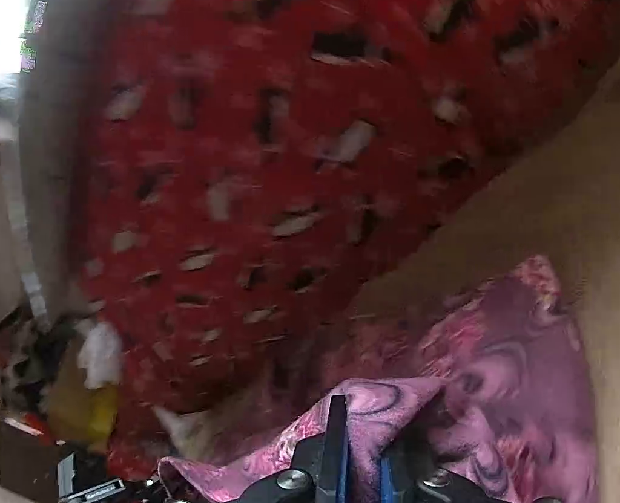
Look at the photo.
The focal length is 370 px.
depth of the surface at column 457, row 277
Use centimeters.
About 19.2 cm.

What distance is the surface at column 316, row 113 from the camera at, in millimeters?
About 232 mm.

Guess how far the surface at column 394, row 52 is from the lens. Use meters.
About 0.195 m.

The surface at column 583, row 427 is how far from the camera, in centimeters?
About 8.7 cm.

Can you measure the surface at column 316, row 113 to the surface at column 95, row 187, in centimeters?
About 20.8 cm.

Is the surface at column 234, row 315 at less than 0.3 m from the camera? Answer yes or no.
No.

